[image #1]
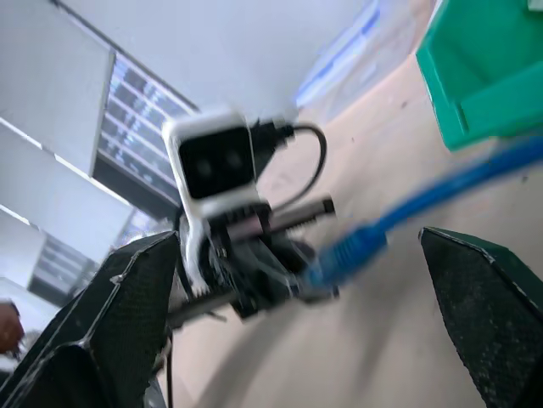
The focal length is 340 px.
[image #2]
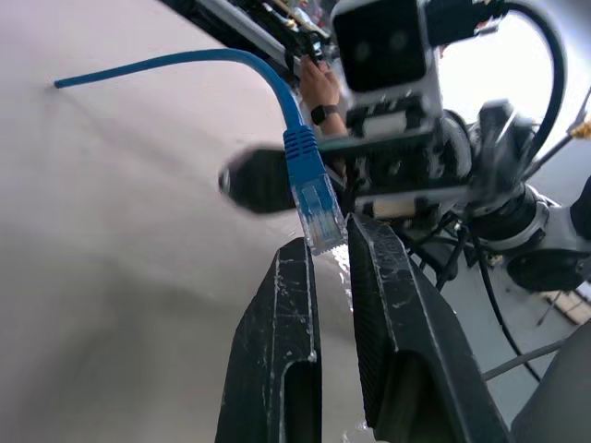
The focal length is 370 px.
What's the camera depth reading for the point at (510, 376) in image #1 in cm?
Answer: 6.4 cm
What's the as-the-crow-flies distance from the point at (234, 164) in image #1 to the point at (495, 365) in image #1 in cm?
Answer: 14.6 cm
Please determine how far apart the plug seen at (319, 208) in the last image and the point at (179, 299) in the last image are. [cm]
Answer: 8.2 cm
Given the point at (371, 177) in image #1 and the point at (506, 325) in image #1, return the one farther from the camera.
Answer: the point at (371, 177) in image #1
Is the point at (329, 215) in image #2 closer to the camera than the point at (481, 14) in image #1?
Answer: yes
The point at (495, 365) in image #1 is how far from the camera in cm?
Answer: 6.8 cm
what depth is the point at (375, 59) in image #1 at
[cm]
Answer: 39.8 cm
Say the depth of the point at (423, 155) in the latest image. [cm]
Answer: 15.8 cm
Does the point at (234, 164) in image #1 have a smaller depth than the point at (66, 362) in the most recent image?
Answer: no
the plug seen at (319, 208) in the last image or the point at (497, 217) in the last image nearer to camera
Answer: the plug seen at (319, 208) in the last image
